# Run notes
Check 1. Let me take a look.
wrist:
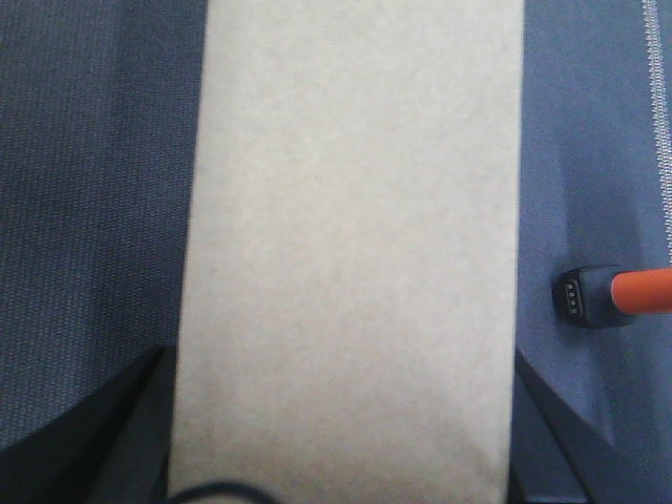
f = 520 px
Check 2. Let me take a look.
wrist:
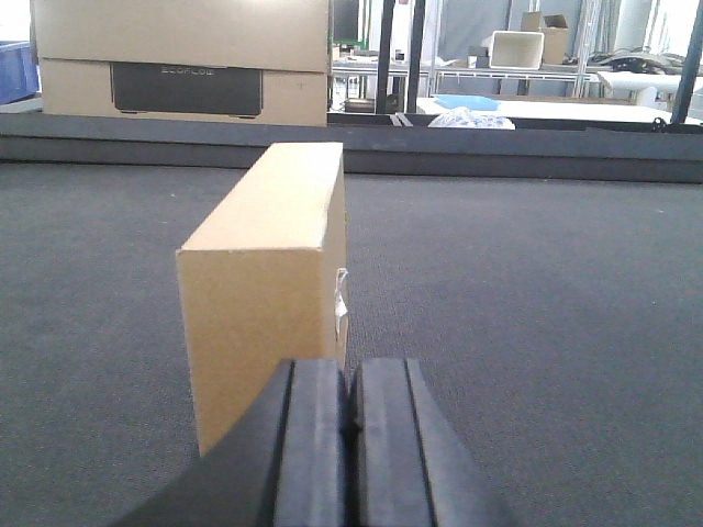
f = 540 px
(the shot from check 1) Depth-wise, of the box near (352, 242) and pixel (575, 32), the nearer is the box near (352, 242).
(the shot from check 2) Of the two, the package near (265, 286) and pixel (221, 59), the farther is pixel (221, 59).
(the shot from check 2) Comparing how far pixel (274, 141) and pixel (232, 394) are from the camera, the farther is pixel (274, 141).
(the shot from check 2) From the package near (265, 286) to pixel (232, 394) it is 0.05 m.
